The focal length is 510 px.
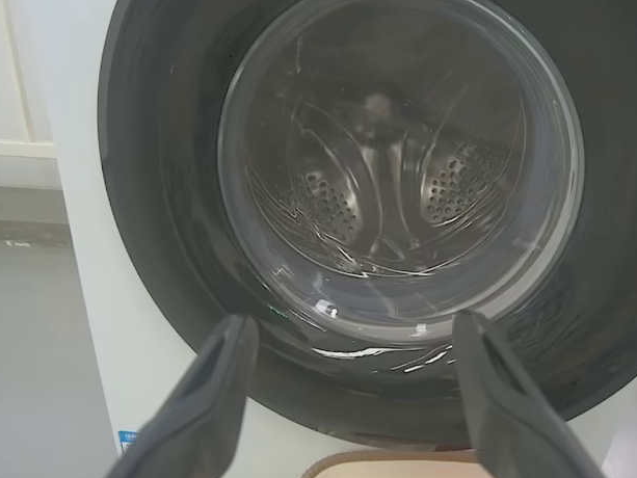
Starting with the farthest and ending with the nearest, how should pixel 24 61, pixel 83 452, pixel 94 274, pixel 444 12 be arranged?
pixel 24 61 > pixel 83 452 > pixel 94 274 > pixel 444 12

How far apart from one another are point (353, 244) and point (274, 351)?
0.132 metres

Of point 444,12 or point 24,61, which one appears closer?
point 444,12

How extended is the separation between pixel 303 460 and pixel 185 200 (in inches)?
13.38

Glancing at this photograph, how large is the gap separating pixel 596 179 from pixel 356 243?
0.229 meters

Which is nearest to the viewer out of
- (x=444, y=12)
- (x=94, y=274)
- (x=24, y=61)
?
(x=444, y=12)

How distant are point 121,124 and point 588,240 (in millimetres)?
399

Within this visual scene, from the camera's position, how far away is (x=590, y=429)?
53.4 cm

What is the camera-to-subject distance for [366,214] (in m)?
0.506

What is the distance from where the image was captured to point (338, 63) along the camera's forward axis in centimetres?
43.1

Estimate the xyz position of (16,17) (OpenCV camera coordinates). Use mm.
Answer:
(-677, -498, 1164)

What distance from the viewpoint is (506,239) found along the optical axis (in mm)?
476

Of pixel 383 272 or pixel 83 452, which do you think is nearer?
pixel 383 272

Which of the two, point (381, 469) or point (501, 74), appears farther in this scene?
point (381, 469)

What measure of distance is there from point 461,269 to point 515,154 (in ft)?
0.407

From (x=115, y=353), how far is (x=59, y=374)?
1.435ft

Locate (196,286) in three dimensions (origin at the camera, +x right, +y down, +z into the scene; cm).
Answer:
(-11.0, 4.4, 47.3)

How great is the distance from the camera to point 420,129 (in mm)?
464

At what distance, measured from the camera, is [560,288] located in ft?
1.455

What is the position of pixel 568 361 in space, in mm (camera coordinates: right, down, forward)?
(225, 110, 441)

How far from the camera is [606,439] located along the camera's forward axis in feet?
1.784

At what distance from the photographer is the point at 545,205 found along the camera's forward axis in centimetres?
44.5

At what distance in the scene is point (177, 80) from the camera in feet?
1.337
